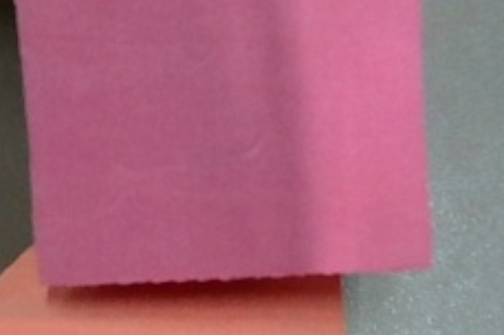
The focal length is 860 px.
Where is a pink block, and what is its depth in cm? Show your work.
Location: (223, 23)
Edges: (24, 90), (422, 64)
Size in pixels = √((422 - 24)² + (90 - 64)²) = 399 px
Actual size ≈ 5.8 cm
Distance from the camera = focal length × actual size / size in pixels = 860 × 5.8 / 399 = 12.5 cm
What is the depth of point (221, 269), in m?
0.126
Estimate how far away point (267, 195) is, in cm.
12.5
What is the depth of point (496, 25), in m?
0.181
